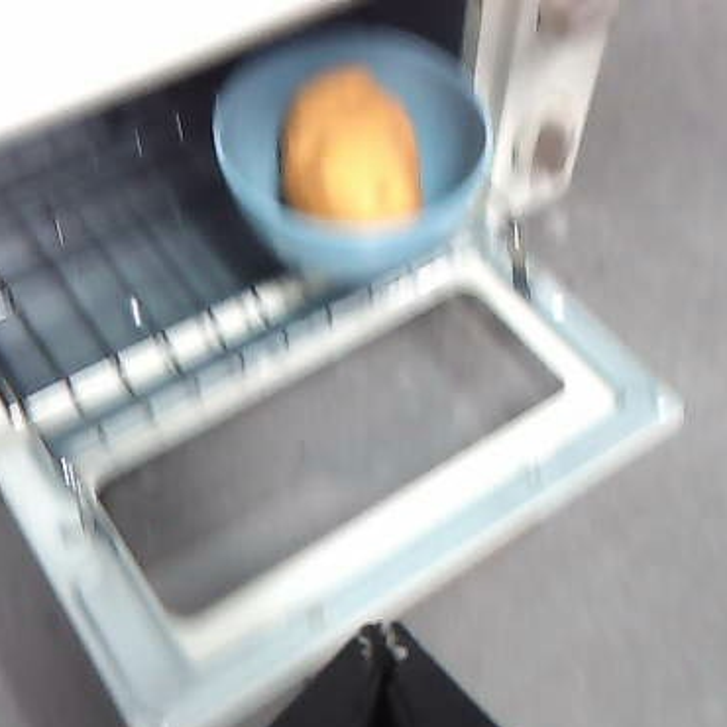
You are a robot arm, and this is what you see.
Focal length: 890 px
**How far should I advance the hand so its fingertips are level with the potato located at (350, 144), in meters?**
0.321 m

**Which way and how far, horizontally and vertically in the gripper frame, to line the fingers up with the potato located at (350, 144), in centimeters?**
1.5 cm to the left, 6.9 cm up

